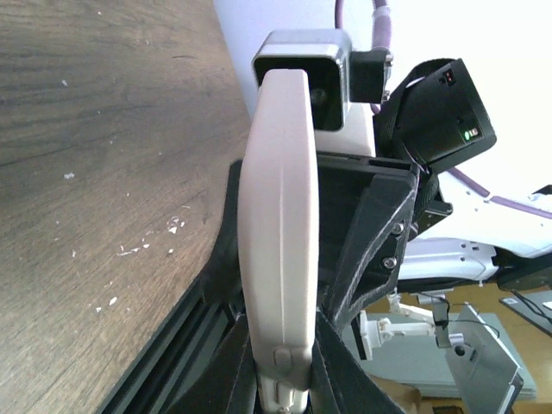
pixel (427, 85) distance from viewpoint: 221 mm
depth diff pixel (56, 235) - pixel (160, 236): -111 mm
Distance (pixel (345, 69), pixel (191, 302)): 308 mm
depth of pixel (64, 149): 258 mm
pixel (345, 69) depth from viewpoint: 150 mm
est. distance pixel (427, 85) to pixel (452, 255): 283 mm
